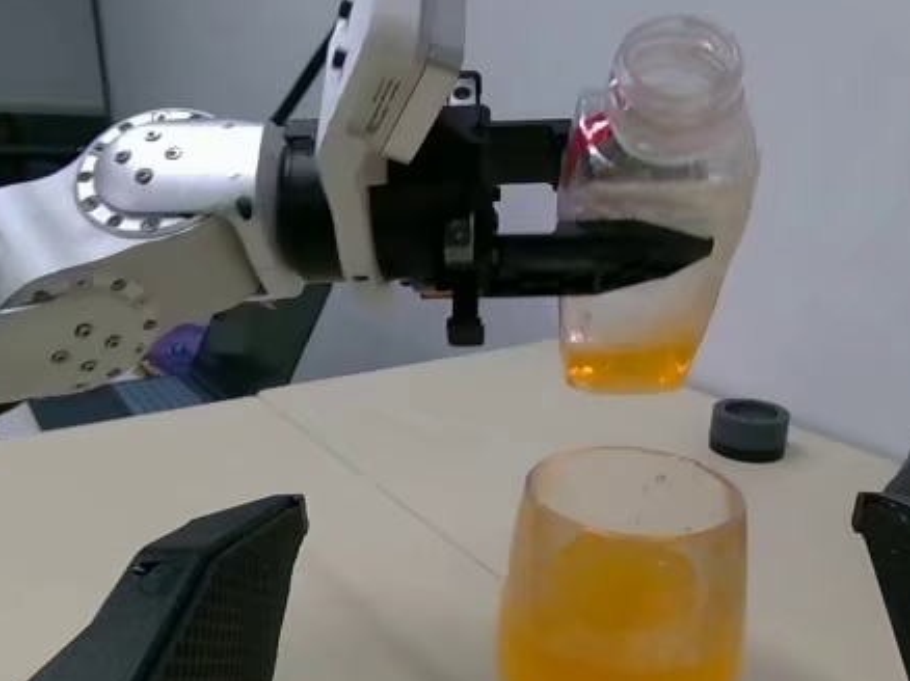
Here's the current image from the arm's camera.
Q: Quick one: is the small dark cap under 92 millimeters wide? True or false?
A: true
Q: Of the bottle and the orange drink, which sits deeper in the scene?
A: the bottle
